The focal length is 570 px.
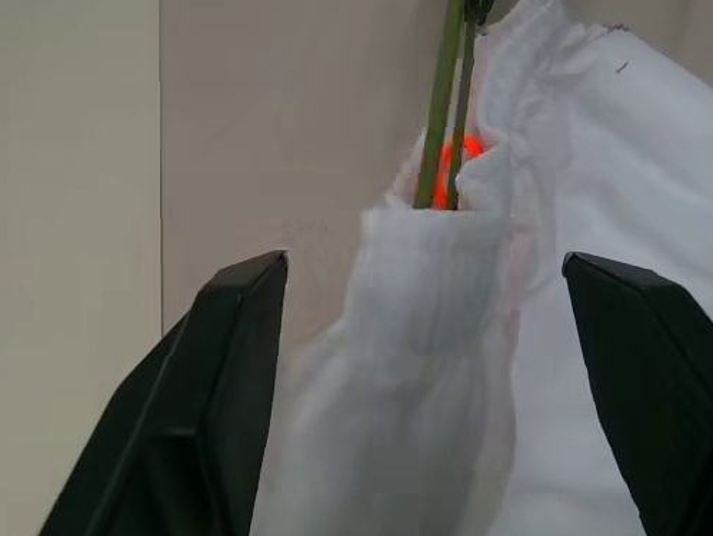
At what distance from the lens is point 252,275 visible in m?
0.084

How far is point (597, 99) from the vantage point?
0.272m

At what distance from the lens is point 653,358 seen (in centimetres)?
7.3

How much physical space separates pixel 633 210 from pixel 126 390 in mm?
246

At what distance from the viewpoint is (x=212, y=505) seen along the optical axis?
0.066m

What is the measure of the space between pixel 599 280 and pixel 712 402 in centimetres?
3.1

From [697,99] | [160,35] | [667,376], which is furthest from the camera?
[160,35]

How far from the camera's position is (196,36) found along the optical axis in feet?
1.288

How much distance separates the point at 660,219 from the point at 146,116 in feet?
1.034

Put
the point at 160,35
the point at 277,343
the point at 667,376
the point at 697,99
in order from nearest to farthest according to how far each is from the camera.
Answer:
the point at 667,376
the point at 277,343
the point at 697,99
the point at 160,35

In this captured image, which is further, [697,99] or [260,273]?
[697,99]

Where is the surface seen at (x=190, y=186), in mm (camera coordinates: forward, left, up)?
(337, 99, 49)

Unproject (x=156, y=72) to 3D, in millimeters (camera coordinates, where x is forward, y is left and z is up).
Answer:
(389, 140, 137)

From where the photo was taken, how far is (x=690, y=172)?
0.829 feet

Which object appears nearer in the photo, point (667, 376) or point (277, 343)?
point (667, 376)

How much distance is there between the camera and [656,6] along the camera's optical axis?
29.9cm

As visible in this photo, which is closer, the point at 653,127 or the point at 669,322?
the point at 669,322

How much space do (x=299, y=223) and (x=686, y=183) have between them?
0.621 feet

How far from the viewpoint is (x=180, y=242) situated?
0.322m

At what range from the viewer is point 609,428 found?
0.086m

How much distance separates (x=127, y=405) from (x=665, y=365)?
0.065 meters

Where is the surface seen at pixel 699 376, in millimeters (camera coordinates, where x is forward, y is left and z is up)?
(64, -40, -13)

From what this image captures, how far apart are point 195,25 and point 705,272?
358 millimetres
